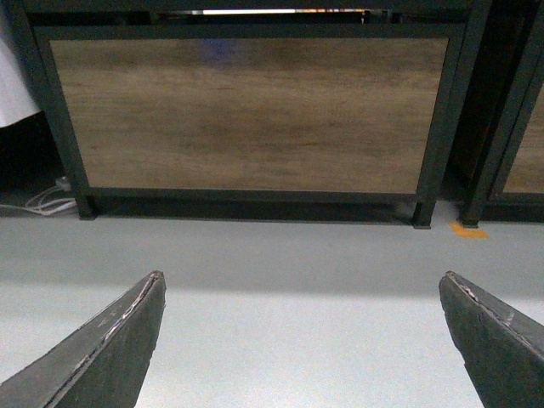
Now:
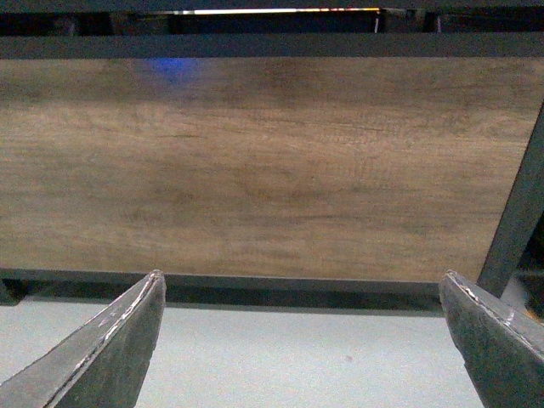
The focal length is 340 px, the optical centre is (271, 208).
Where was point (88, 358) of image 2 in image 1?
on the gripper
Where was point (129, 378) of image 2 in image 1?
on the gripper
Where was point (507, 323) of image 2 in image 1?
on the gripper
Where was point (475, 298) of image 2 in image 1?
on the gripper
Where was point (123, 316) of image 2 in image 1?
on the gripper
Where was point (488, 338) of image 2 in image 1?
on the gripper
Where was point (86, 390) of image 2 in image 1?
on the gripper
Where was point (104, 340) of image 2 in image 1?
on the gripper
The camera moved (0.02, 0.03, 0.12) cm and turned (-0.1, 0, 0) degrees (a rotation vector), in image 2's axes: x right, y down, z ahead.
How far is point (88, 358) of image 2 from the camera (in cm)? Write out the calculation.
Match in image 1: it moves with the camera, so can't triangulate
Estimated depth: about 6.6 cm
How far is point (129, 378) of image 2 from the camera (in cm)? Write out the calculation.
Match in image 1: it moves with the camera, so can't triangulate
Estimated depth: about 8.1 cm
